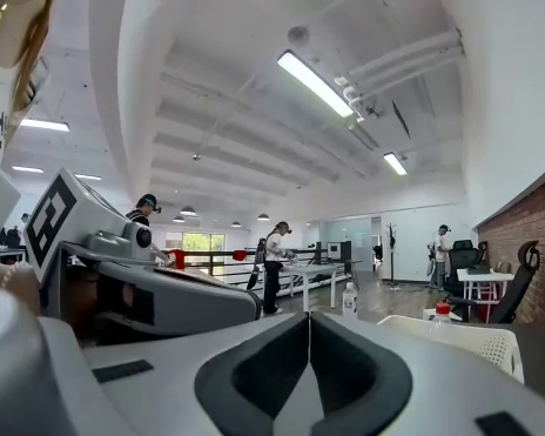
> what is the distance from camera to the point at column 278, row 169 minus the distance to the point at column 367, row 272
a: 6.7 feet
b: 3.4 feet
b
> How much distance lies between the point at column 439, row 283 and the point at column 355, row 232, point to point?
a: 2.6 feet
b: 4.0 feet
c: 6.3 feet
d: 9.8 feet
d
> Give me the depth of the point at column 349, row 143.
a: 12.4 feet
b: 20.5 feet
a
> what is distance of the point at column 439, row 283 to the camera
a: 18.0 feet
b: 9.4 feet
b
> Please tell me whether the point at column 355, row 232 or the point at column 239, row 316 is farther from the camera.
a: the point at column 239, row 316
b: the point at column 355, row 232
b
